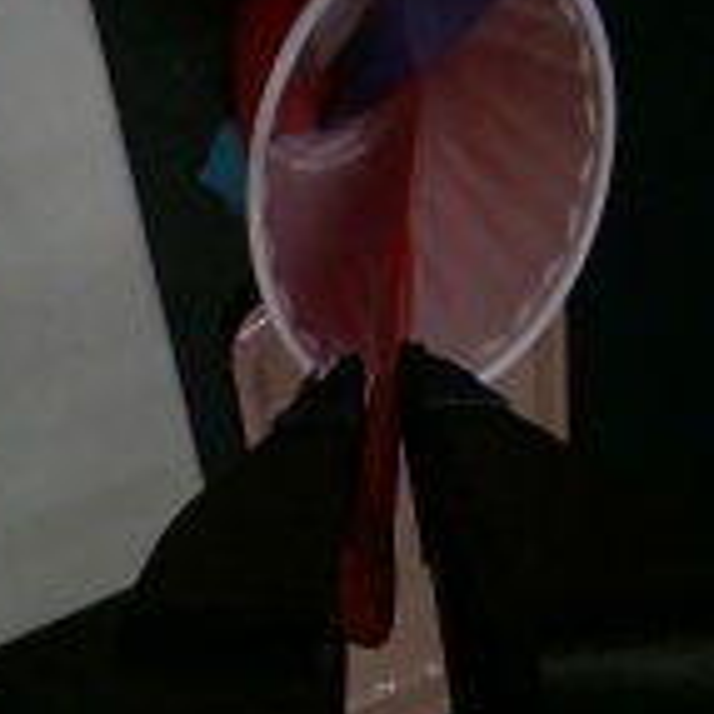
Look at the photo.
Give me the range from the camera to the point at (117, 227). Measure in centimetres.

About 29.0 centimetres.

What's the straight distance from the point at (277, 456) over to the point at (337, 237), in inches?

About 5.7 inches.

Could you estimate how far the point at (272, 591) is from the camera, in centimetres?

About 7.7 centimetres.

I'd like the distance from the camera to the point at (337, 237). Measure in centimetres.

About 24.3 centimetres.

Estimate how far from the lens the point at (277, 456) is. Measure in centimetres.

About 10.4 centimetres.

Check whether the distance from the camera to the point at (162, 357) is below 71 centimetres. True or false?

True.

